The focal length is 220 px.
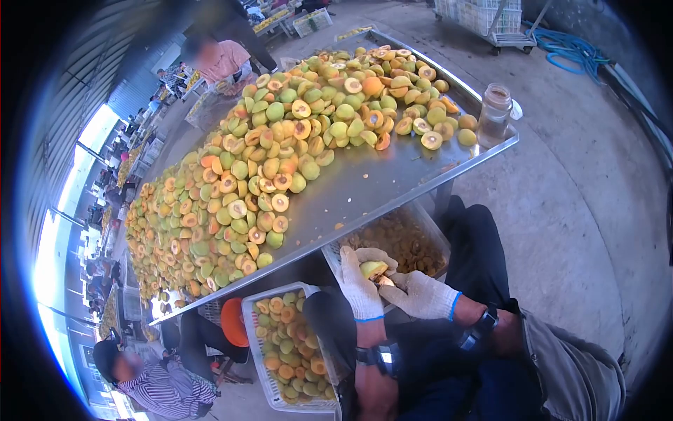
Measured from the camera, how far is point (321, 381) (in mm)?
632

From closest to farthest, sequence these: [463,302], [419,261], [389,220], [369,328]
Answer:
[463,302], [369,328], [419,261], [389,220]

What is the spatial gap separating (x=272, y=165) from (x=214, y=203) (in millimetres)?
254

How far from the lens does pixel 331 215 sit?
638 millimetres

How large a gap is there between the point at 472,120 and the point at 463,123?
4.4 cm

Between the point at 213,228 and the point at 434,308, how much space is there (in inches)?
27.75

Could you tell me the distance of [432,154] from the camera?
0.608 m

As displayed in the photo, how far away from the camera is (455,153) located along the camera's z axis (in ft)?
1.904

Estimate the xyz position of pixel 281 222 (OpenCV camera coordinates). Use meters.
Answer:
(-0.238, 0.018, 0.658)

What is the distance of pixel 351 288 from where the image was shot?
1.152 feet

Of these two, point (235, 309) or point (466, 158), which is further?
point (235, 309)

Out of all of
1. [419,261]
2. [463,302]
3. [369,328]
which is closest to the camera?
[463,302]

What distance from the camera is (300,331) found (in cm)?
74.1

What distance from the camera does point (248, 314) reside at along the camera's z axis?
791mm

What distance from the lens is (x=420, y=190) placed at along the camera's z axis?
509 mm

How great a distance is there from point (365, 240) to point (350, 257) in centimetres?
59.2

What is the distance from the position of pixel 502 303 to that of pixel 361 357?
0.317 m

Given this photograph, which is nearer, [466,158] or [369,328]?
[369,328]

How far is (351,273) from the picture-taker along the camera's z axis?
1.164ft

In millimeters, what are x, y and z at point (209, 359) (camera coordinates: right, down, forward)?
(-845, 820, 815)

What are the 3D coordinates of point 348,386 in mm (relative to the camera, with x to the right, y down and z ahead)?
(-19, 397, 391)

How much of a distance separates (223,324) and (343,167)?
96.5 cm
